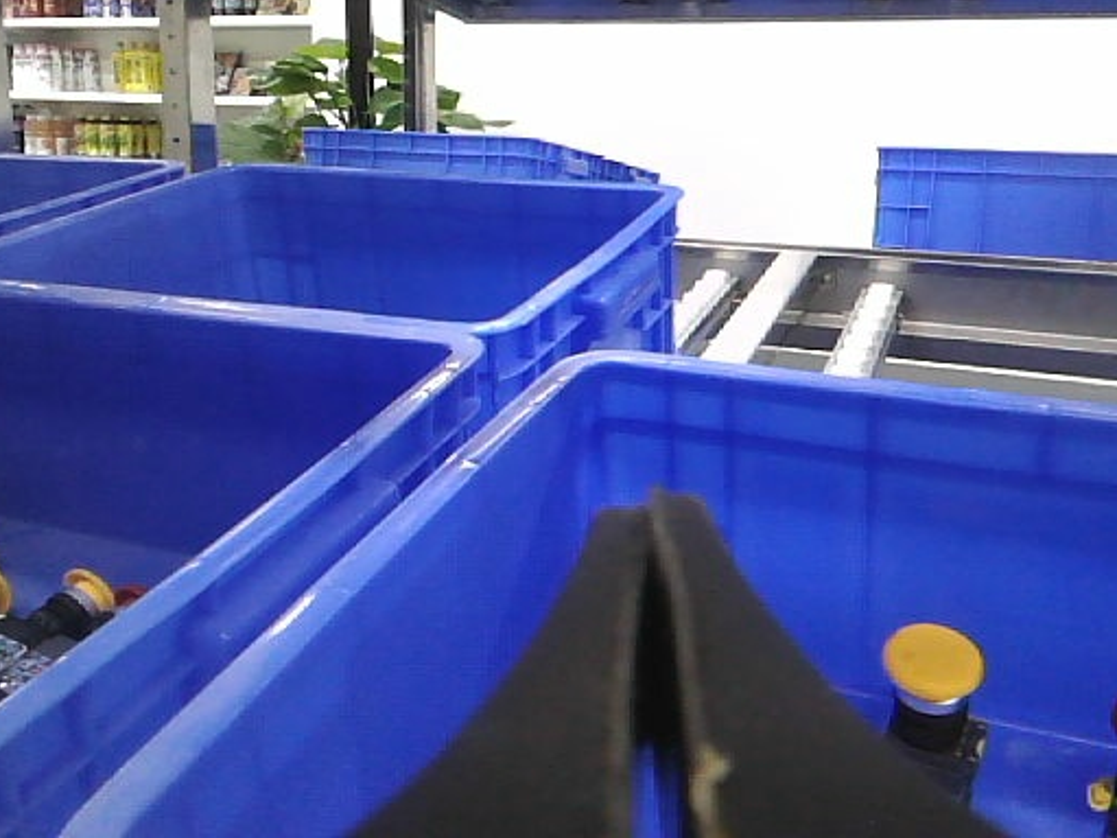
[request] How wide is the yellow cap at 934,661 from the gripper's point of view?
[reply] 3.7 centimeters
